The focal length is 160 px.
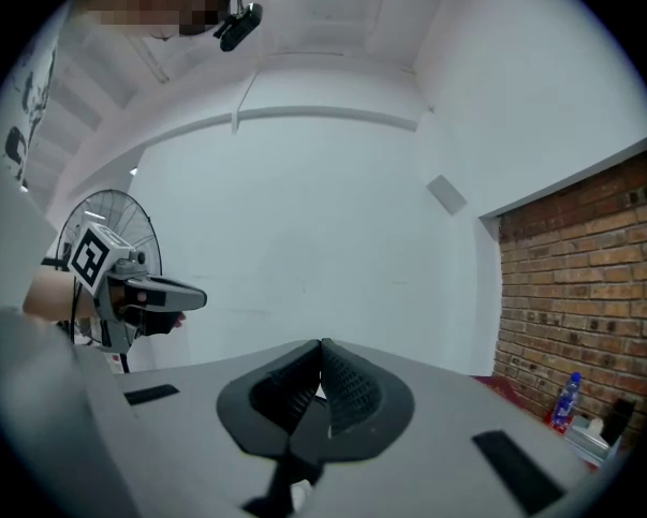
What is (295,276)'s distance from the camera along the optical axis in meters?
0.841

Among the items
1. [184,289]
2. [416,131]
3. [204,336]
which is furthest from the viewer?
[416,131]

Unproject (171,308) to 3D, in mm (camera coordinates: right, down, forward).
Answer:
(-195, 65, 156)

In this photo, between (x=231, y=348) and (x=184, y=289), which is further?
(x=231, y=348)

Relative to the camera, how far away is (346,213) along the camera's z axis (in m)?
0.883

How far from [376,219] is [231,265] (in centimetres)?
86.3

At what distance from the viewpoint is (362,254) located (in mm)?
862

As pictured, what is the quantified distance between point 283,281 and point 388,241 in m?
0.618

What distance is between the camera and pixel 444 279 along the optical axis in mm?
865

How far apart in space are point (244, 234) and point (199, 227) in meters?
0.334

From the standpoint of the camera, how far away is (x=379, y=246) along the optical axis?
34.25 inches

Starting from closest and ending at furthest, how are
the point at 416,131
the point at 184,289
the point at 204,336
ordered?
1. the point at 184,289
2. the point at 204,336
3. the point at 416,131

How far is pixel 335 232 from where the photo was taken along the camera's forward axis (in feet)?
2.855

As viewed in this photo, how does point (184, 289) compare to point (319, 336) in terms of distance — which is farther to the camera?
point (319, 336)

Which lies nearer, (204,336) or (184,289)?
(184,289)

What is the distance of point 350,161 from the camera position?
0.919 meters

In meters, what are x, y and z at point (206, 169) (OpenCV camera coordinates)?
(-0.817, -0.624, 0.894)

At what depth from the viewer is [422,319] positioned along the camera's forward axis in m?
0.837

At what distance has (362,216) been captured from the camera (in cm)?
88.4

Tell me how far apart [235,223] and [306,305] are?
619mm

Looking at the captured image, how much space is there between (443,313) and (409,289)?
30.5 cm

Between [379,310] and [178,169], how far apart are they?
1717 mm

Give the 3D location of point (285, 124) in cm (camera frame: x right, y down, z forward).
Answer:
(-26.4, -96.0, 94.0)
